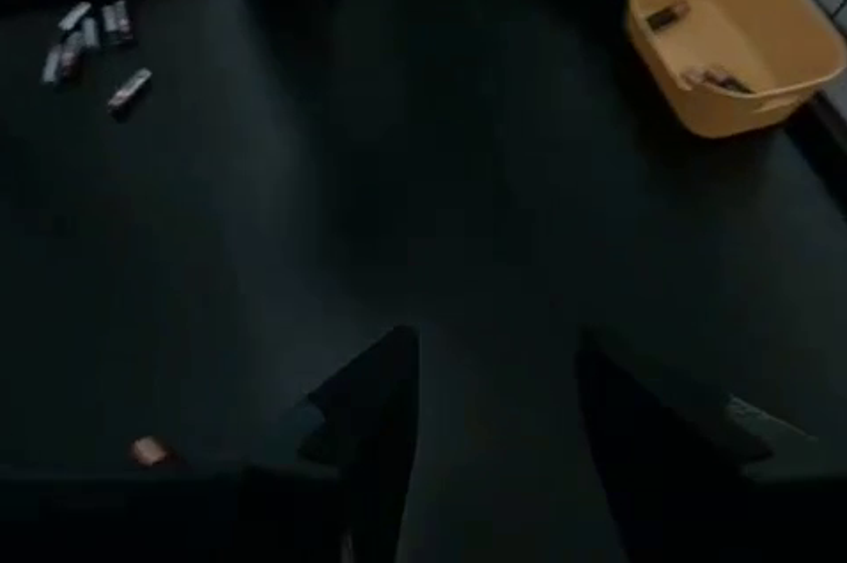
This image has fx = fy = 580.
Query: Along the gripper frame's vertical axis, how far is the dark battery near <674, 13> from where the gripper points in centimeters?
Result: 7.0 up
Query: how far do the fingers have to go forward to get to the dark battery near <674, 13>
In centimeters, please.
Result: 40.6
Query: does the gripper need to shift left to line up with the dark battery near <674, 13>
Write 1 for yes and 0 for no.
Result: 0
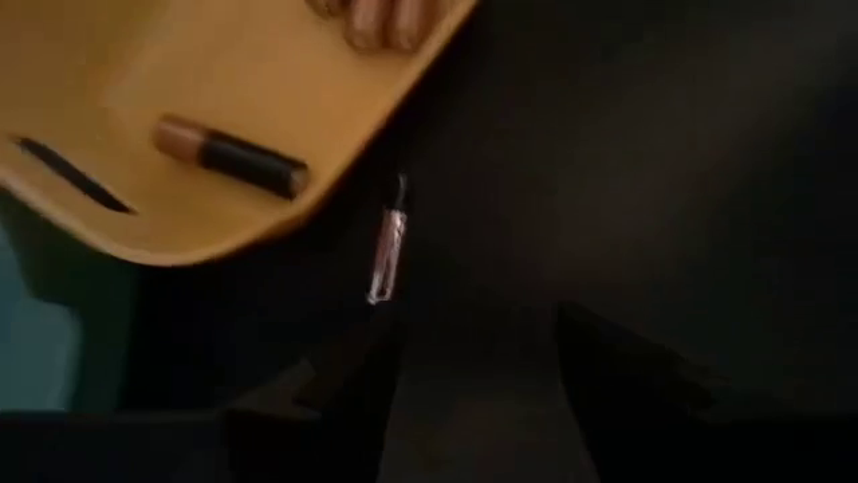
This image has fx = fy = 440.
Query: Along the gripper frame's vertical axis, how far is the copper-topped battery near <189, 141> from where the gripper points in centimeters?
Result: 4.0 up
Query: how far do the fingers have to go forward to get to the copper-topped battery near <189, 141>
In centimeters, please.
Result: 4.3
Query: does the gripper need to shift left to line up with the copper-topped battery near <189, 141>
Write 1 for yes and 0 for no.
Result: 1
